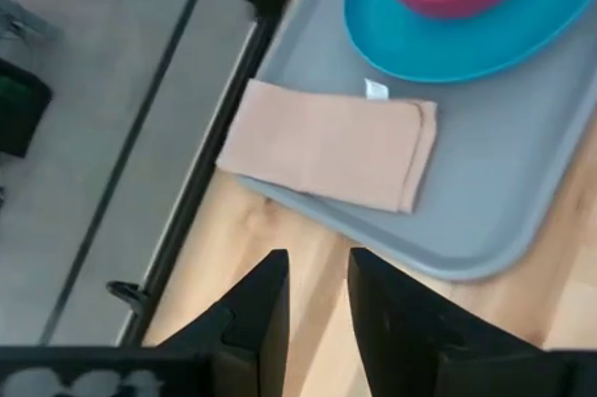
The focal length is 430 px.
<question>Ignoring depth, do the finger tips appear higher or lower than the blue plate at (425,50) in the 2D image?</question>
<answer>Lower</answer>
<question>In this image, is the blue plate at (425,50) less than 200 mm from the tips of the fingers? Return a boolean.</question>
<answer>False</answer>
